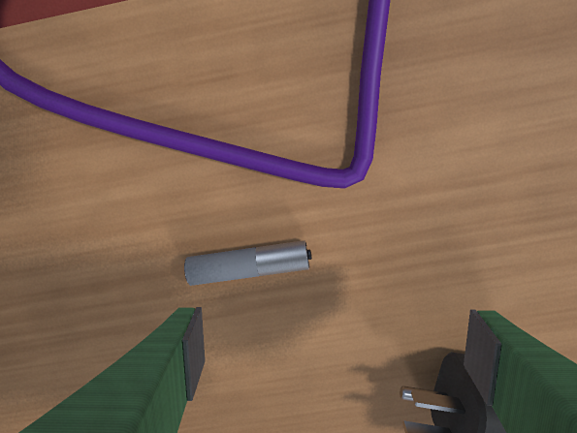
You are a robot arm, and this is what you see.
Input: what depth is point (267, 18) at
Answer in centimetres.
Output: It's roughly 14.3 centimetres from the lens.
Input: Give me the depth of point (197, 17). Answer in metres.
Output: About 0.143 metres from the camera.
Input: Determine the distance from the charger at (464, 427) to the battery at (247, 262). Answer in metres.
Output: Straight line: 0.090 metres.
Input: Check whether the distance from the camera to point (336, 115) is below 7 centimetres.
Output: No.
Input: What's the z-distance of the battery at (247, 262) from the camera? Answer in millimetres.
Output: The depth is 156 millimetres.
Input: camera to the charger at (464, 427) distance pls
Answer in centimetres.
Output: About 15.0 centimetres.
